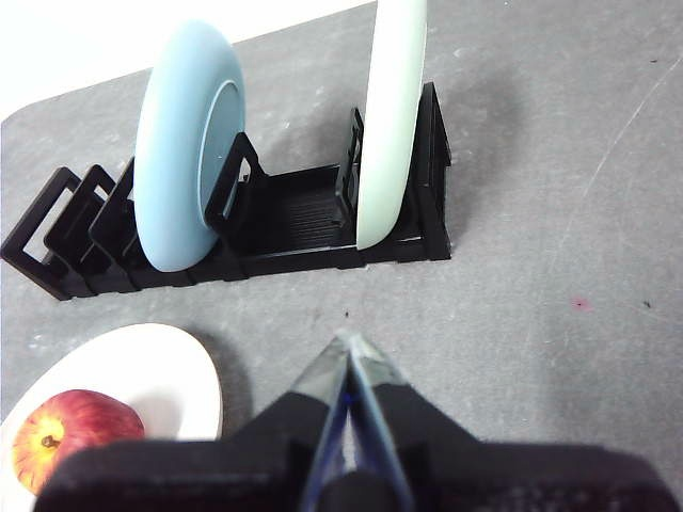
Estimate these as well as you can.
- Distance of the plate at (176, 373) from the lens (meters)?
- 0.369 m
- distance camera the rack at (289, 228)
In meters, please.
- 0.439 m
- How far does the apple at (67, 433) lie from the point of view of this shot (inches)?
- 11.6 in
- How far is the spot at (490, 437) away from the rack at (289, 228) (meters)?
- 0.247 m
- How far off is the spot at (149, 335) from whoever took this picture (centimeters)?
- 38.6 cm
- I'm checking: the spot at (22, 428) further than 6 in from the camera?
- yes
